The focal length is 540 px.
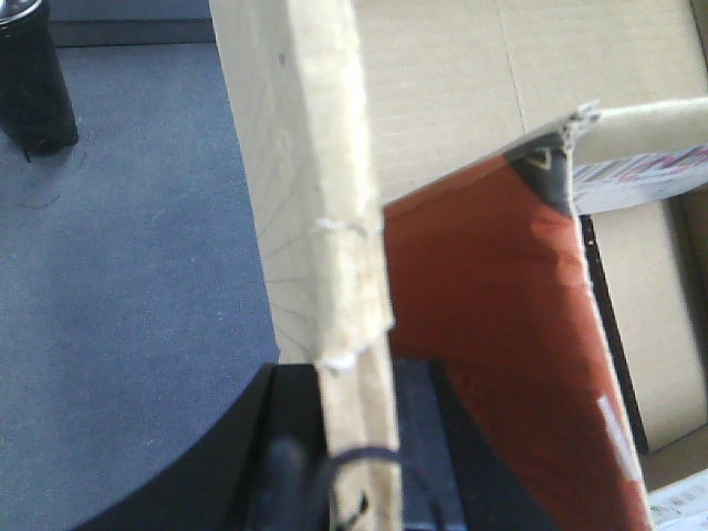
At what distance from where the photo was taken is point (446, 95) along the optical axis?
29.0 cm

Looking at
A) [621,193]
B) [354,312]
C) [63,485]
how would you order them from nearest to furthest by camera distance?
1. [354,312]
2. [621,193]
3. [63,485]

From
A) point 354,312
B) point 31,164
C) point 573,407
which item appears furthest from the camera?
point 31,164

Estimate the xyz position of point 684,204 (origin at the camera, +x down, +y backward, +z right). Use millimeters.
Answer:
(-21, -311, 194)

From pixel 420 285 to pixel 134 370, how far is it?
16.23 inches

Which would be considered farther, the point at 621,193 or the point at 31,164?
the point at 31,164

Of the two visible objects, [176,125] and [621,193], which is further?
[176,125]

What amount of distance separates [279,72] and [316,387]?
5.4cm

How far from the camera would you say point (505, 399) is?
0.490ft

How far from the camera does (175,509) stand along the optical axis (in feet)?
0.222

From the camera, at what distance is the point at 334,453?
7.9 cm

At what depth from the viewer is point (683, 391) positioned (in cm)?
29.4

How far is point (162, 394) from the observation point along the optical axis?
503 millimetres

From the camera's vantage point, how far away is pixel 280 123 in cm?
9.2

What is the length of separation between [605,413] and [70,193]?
0.645 meters

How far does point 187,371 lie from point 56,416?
0.113 meters

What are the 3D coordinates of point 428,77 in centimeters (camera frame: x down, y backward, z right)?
(-8.7, -29.1, 4.6)

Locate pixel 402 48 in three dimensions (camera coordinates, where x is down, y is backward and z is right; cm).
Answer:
(-10.3, -29.0, 3.2)

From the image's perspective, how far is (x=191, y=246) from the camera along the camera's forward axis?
23.86 inches

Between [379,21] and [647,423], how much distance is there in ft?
0.830

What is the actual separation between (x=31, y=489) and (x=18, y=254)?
0.254 meters

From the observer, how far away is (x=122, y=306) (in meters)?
0.561

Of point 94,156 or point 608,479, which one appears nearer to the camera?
point 608,479
